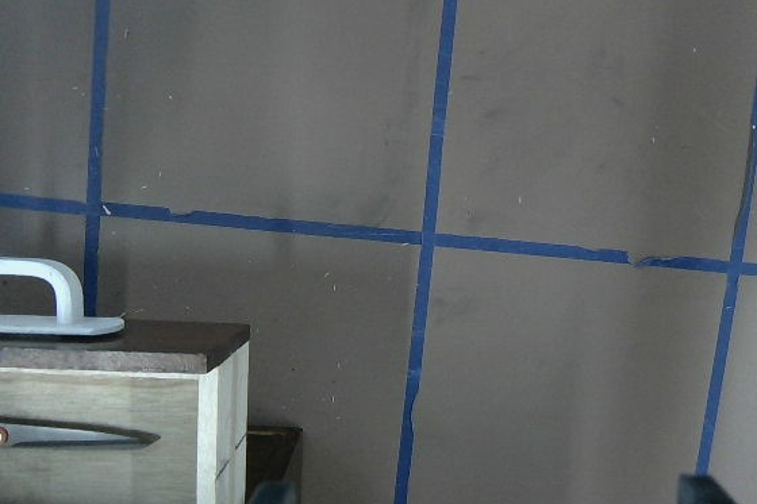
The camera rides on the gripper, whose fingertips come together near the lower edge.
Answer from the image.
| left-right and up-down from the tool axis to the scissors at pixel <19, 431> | left: 0.244 m; down: 0.054 m |
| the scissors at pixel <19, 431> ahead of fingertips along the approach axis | 0.179 m |
